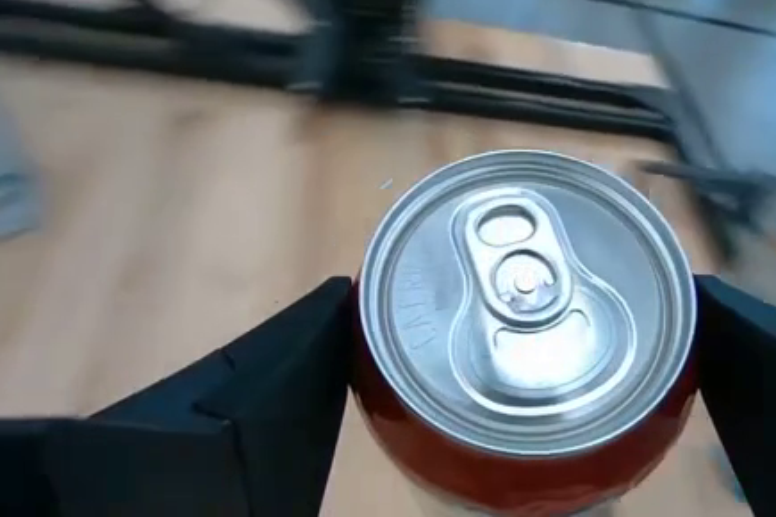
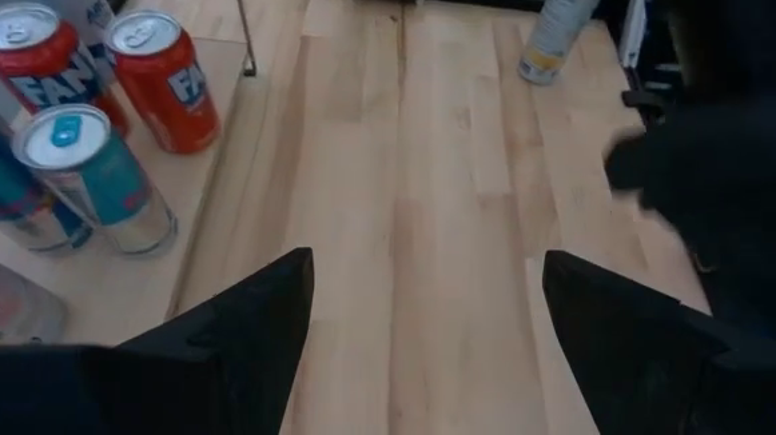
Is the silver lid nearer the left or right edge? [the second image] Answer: left
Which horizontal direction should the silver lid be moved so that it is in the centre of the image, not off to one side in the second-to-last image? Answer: left
